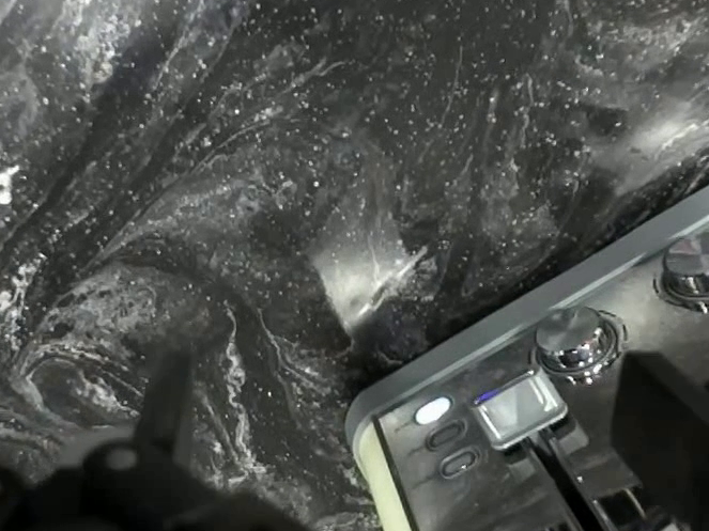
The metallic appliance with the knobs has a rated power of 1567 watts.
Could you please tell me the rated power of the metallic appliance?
1567 watts
quick check: the square lever @ column 518, row 410 or the lit white button @ column 433, row 410 closer to cam?
square lever
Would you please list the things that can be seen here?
A toaster-like appliance with knobs, buttons and a lever, a dark marbled countertop, and parts of a gripper.
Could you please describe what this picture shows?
A metallic appliance that looks like a toaster, with knobs, buttons and a lever, sits on a dark, swirled stone-look surface, with dark, blurry gripper parts at the edges of the view.
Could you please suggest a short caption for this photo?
A gripper's view of a metallic toaster on a dark marbled counter.
Camera distance of the round knob @ column 575, row 339? I need it in inches. Number only.
12.9
